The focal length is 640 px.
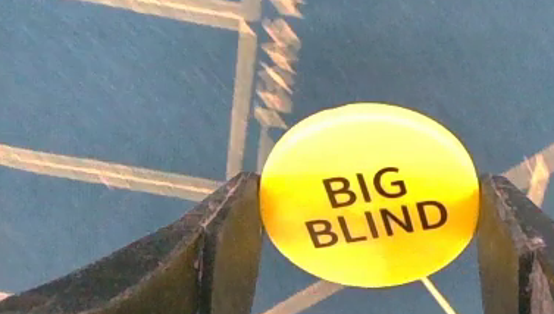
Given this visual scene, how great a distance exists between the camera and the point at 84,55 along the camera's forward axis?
21.8cm

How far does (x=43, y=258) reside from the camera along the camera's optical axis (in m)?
0.26

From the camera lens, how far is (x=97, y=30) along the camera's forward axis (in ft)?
0.70

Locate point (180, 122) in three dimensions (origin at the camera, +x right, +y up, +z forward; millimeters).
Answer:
(-31, 12, 221)

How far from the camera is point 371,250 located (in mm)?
148

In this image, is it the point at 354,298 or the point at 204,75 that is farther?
the point at 354,298

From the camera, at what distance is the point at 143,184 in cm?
23.4

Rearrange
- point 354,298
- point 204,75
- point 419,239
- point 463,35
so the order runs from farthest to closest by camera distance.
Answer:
point 354,298, point 204,75, point 463,35, point 419,239

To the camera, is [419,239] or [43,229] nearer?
[419,239]

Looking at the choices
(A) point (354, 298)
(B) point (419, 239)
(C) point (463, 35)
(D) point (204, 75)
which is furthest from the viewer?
(A) point (354, 298)

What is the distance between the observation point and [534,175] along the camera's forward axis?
0.20 metres

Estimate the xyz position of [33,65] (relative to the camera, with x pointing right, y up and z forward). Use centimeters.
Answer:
(-7.7, 3.0, 22.4)

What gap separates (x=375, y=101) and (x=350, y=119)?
0.07 metres

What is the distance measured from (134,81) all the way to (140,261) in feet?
0.43

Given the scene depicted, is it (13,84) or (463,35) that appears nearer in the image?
(463,35)

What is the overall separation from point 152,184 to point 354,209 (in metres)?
0.11

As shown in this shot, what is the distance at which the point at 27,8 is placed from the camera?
21.6 cm

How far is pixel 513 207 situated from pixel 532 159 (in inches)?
3.70

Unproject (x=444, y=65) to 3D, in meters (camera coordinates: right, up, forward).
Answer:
(0.052, 0.029, 0.192)

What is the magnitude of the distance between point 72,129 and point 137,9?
0.05m

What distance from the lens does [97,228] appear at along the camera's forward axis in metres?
0.25

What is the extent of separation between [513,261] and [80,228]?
183 mm

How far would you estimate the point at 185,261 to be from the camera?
0.319ft
